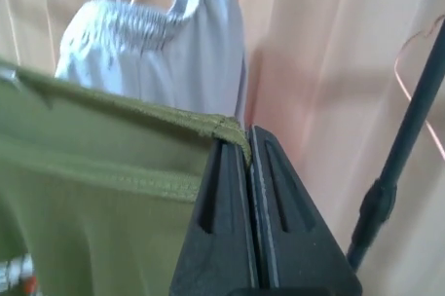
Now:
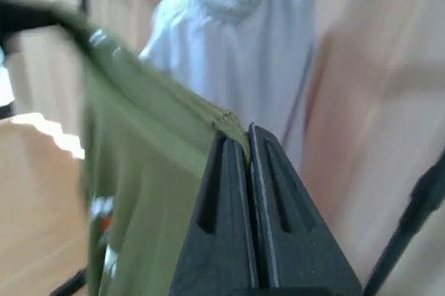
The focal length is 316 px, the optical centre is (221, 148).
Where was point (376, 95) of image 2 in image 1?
[311, 107]
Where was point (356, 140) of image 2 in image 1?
[298, 152]
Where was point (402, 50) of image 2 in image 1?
[330, 61]
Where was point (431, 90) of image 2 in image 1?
[361, 97]
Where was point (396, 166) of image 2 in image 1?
[338, 174]
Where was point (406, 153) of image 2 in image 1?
[346, 160]
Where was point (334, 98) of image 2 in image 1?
[271, 113]
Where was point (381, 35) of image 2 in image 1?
[309, 48]
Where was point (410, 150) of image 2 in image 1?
[349, 156]
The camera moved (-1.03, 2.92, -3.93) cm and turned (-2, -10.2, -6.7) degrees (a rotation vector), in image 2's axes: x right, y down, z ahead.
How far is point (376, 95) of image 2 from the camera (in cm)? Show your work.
Match in image 1: (311, 107)
Lens distortion: small
Without the rotation = (311, 107) rotated by (2, 10.2, 6.7) degrees = (382, 107)
Disparity in y = 107 - 95 = 12 px
Pixels from centre = 107 - 148 = -41 px
Depth = (focal length * move down - pixels from centre * move ahead) / disparity = (316 * 2.92 - (-41) * (-3.93)) / 12 = (922.72 - 161.13) / 12 = 761.59 / 12 = 63.5 cm
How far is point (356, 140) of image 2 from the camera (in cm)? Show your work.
Match in image 1: (298, 152)
Lens distortion: small
Without the rotation = (298, 152) rotated by (2, 10.2, 6.7) degrees = (360, 154)
Disparity in y = 154 - 140 = 14 px
Pixels from centre = 154 - 148 = 6 px
Depth = (focal length * move down - pixels from centre * move ahead) / disparity = (316 * 2.92 - 6 * (-3.93)) / 14 = (922.72 - (-23.58)) / 14 = 946.3 / 14 = 67.6 cm
